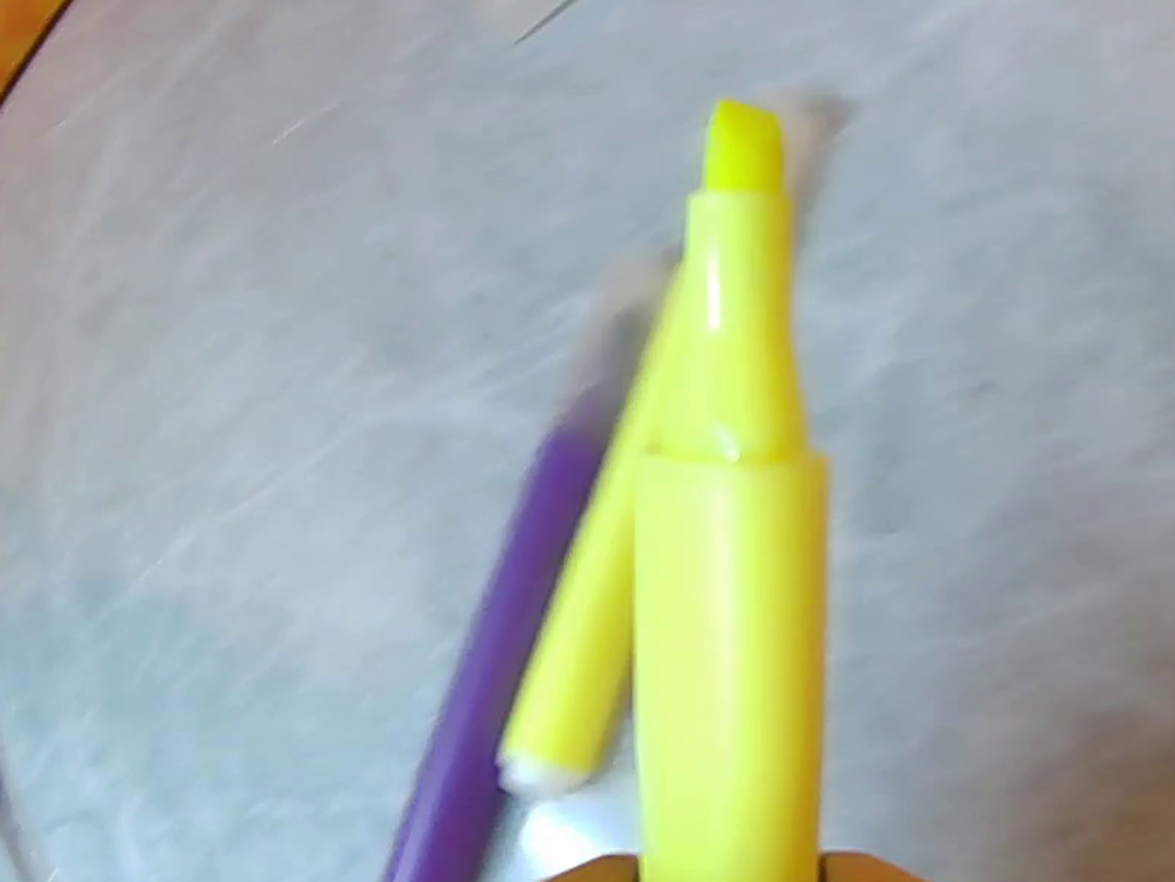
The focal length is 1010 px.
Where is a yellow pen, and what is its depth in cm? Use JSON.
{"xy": [567, 707], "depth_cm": 15.4}
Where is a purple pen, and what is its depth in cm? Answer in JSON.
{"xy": [448, 823], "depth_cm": 15.7}
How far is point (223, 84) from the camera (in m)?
0.307
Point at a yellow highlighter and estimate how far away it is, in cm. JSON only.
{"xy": [732, 485], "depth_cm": 7.0}
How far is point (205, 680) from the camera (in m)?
0.209
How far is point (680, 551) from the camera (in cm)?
7.1
